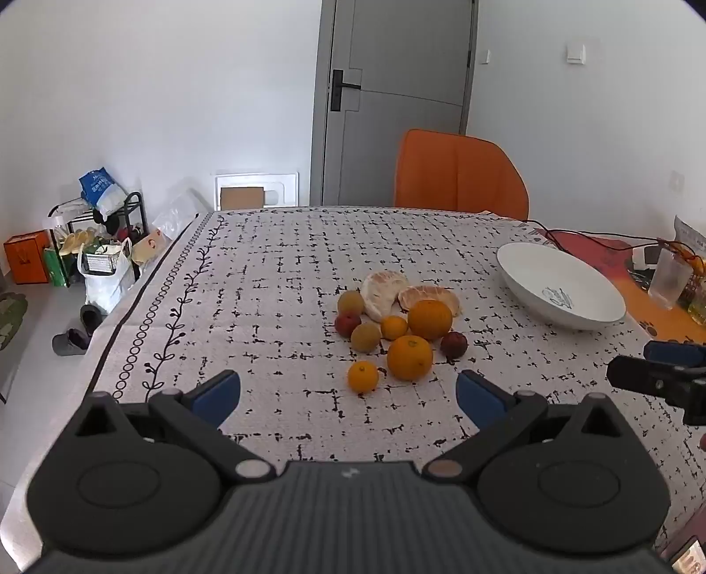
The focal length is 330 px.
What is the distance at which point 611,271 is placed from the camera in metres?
0.533

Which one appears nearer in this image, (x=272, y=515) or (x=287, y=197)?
(x=272, y=515)

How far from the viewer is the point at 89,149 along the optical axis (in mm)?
1345

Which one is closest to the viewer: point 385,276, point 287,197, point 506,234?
point 385,276

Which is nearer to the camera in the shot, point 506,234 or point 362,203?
point 506,234

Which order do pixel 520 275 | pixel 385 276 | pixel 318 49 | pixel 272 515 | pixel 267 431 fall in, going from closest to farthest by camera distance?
pixel 272 515 → pixel 267 431 → pixel 385 276 → pixel 520 275 → pixel 318 49

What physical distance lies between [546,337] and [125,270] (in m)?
1.718

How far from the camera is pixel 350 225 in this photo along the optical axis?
1.796 ft

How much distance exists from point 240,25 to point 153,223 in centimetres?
116.8

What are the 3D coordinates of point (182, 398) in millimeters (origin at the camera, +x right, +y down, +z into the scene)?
(-53, 33, 90)

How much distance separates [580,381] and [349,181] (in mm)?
1695

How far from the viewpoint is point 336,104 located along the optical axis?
1.539 metres

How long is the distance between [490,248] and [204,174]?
1.640 metres

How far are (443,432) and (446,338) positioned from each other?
0.096m

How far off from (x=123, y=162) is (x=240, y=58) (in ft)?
2.921

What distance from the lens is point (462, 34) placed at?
1373mm

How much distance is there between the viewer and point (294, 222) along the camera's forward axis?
0.547 m

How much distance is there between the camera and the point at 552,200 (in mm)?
1124

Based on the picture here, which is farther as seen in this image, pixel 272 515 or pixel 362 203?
pixel 362 203

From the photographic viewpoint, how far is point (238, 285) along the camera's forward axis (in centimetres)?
36.2

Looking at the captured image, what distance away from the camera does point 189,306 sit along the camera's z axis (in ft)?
1.064

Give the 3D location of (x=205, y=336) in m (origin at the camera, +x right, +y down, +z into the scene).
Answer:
(-0.138, 0.040, 0.291)

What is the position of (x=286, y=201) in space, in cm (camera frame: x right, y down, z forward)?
(-36.1, -52.5, 177.1)
